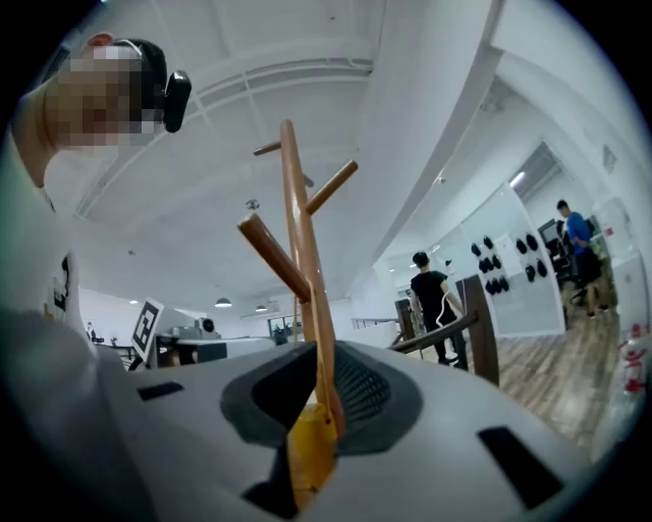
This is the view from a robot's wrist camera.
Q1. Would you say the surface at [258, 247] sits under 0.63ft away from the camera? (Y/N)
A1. Y.

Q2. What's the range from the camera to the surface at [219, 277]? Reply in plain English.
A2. From the look of it, the surface at [219, 277] is 15.8ft from the camera.

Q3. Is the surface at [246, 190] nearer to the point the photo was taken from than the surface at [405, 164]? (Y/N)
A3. N.

